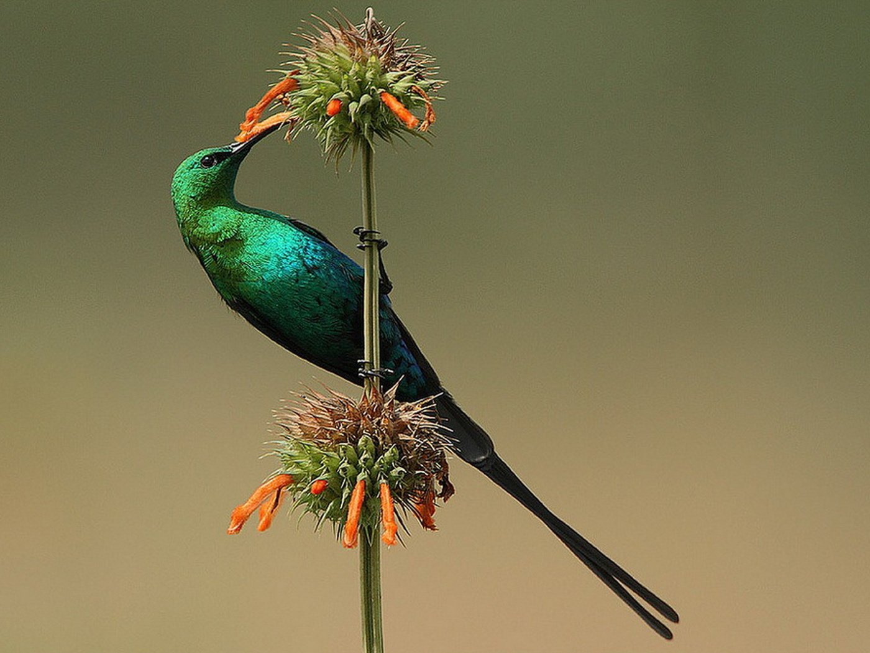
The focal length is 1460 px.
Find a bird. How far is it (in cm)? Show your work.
Pixel: (332, 326)
Endpoints: (175, 173), (669, 629)
Apparent size = sqrt((669 - 175)^2 + (629 - 173)^2) = 672 px
True size: about 23.3 cm
Depth = focal length * true size / apparent size = 1460 * 23.3 / 672 = 50.6 cm
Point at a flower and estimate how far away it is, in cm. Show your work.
Pixel: (357, 464)
Endpoints: (233, 511), (449, 448)
Apparent size = sqrt((449 - 233)^2 + (511 - 448)^2) = 225 px
True size: about 6.7 cm
Depth = focal length * true size / apparent size = 1460 * 6.7 / 225 = 43.5 cm
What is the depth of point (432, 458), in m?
0.445
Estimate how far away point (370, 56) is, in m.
0.432
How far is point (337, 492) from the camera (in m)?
0.438
